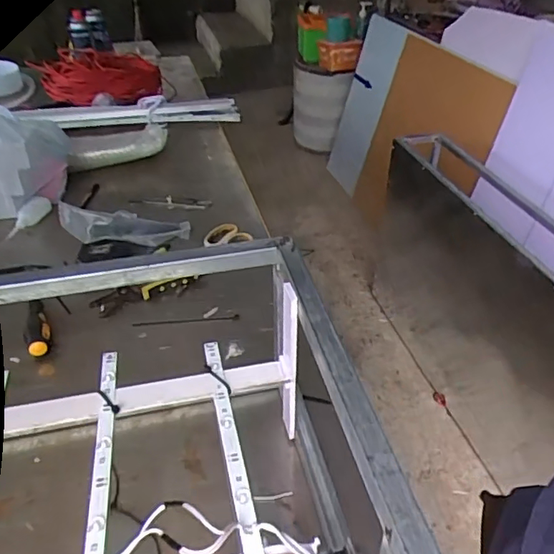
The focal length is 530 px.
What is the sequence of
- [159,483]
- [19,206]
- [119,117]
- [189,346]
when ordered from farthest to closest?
1. [119,117]
2. [19,206]
3. [189,346]
4. [159,483]

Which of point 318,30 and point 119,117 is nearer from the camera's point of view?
point 119,117

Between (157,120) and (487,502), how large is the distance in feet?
3.62

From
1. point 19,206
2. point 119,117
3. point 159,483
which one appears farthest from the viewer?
point 119,117

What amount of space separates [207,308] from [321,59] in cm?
204.8

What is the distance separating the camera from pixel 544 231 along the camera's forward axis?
136.1 cm

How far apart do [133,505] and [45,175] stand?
625 mm

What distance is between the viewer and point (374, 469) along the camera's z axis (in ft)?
1.06

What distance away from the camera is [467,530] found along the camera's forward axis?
1255mm

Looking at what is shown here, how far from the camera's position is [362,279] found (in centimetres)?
200.3

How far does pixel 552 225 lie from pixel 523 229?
70mm

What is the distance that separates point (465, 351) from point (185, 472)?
1295 mm

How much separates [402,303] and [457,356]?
0.32 metres

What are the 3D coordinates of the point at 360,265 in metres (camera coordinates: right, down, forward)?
(0.327, -0.043, 2.067)

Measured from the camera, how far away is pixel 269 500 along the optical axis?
52.3cm

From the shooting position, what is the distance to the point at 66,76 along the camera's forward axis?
129.0cm

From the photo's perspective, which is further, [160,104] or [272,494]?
[160,104]

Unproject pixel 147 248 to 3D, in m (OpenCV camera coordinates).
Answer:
(-0.206, -0.046, 0.839)

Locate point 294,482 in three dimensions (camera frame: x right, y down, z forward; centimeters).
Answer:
(1.8, 21.0, 53.9)

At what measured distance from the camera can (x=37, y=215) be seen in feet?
3.13

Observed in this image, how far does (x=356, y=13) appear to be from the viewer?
2422 mm

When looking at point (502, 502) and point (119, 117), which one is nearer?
point (502, 502)

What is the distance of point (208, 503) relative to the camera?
521 mm
